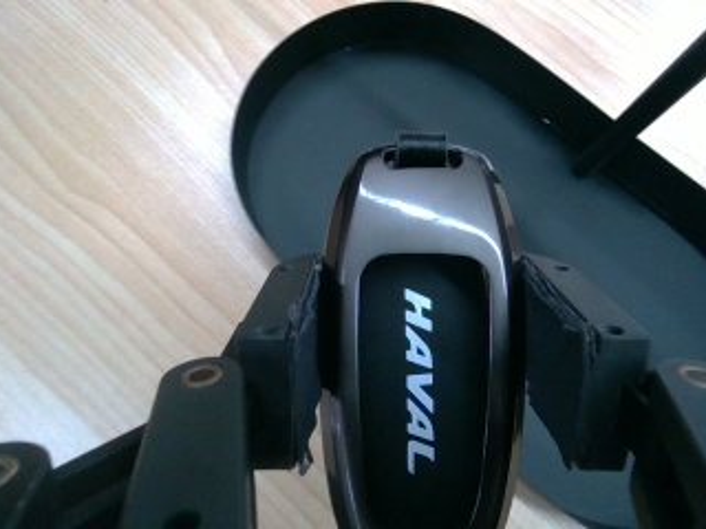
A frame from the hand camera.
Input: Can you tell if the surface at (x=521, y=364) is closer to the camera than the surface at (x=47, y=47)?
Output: Yes
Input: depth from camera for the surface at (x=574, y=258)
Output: ~23.3 cm
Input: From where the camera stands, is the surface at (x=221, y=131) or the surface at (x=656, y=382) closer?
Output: The surface at (x=656, y=382)
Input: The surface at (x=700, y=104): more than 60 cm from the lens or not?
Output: No
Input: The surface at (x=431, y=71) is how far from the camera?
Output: ~26.0 cm
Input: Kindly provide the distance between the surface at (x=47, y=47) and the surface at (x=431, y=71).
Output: ~20.8 cm
